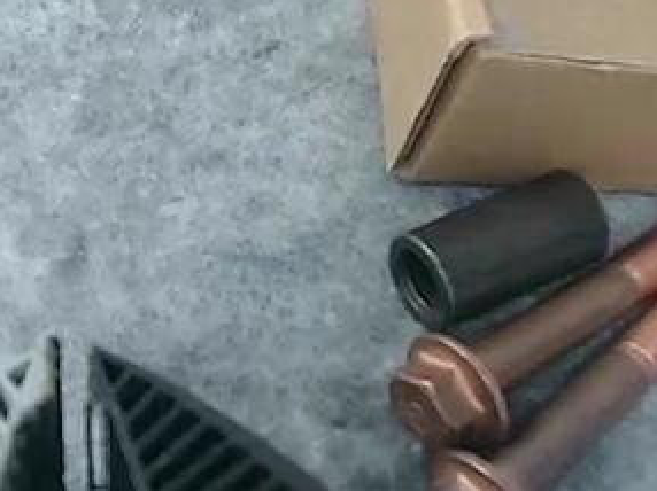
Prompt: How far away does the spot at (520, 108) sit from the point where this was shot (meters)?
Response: 0.182 meters

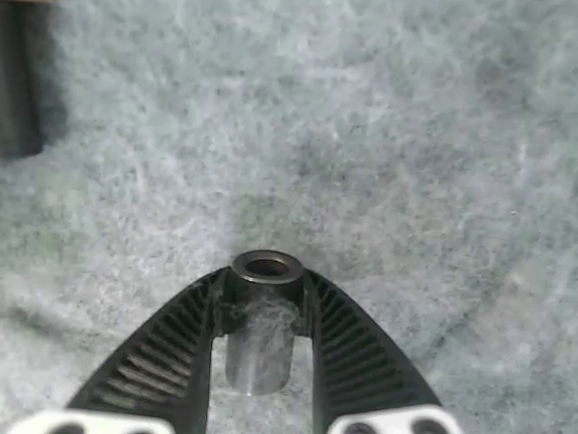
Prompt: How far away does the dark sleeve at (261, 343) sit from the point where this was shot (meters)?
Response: 0.113 meters

